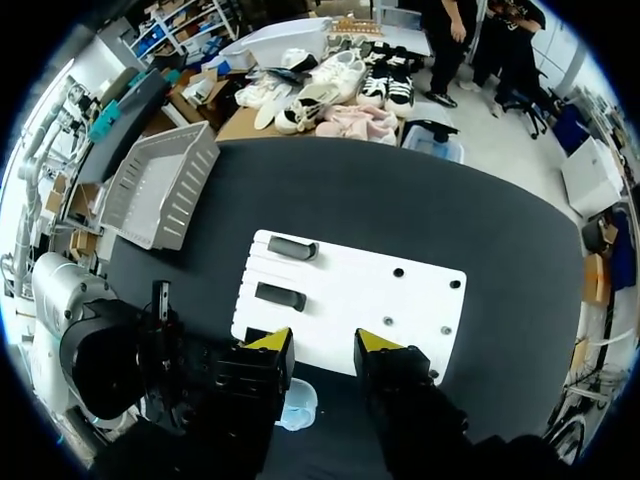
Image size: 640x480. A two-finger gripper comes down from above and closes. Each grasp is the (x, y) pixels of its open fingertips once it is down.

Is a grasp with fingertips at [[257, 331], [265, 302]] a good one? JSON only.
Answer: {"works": false, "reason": "misses"}

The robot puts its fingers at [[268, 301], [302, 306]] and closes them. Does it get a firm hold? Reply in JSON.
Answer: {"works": false, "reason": "too_narrow"}

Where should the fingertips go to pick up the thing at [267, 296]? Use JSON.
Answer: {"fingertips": [[281, 312], [289, 280]]}

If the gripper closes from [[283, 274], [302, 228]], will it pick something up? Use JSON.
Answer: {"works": true}

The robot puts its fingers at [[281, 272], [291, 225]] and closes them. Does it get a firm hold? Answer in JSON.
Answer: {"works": true}

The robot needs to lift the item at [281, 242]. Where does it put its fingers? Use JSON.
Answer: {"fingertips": [[292, 267], [300, 235]]}

